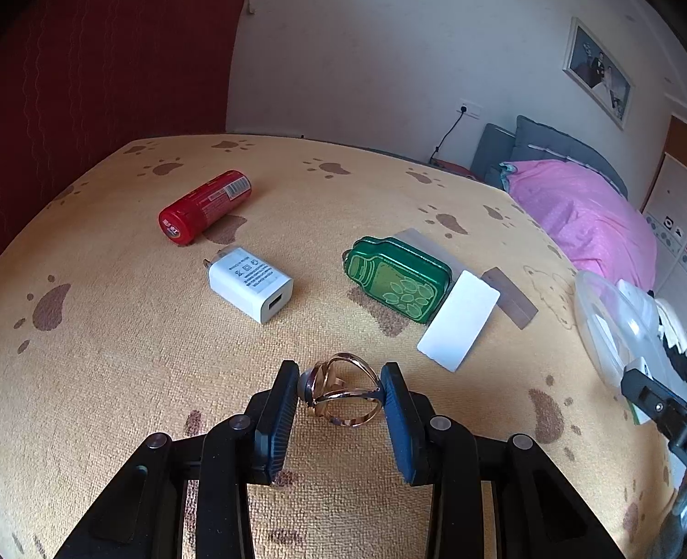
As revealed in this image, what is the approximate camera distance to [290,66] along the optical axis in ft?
3.911

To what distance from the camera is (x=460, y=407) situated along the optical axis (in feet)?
0.467

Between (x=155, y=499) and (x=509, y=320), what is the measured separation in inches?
10.00

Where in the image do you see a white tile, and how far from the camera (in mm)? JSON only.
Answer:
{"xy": [459, 326], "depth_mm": 164}

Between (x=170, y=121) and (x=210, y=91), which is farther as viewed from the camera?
(x=210, y=91)

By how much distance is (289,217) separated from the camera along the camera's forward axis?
0.808 ft

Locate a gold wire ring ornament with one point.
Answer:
(345, 390)

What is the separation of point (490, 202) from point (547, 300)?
9.89 inches

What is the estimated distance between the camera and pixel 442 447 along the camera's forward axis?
0.067 metres

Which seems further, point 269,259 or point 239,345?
point 269,259

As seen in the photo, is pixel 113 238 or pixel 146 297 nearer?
pixel 146 297

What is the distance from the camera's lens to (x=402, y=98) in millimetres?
1375

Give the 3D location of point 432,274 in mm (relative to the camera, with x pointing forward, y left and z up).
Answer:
(161, -52, 3)

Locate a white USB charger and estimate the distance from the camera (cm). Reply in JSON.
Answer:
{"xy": [250, 285], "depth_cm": 14.9}

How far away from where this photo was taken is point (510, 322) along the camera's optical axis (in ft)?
0.689

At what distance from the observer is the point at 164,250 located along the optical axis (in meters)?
0.184

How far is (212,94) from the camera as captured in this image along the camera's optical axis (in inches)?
39.21

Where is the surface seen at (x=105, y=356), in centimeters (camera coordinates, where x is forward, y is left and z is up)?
(11.2, 13.3, -4.1)

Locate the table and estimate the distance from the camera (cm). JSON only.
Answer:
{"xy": [108, 374], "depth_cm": 10.6}

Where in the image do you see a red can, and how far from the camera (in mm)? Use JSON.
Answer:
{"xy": [205, 207], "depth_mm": 193}

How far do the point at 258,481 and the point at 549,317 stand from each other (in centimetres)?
29.0

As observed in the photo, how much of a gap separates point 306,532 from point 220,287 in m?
0.137

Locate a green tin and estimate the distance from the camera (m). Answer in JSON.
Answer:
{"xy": [397, 280], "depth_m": 0.171}
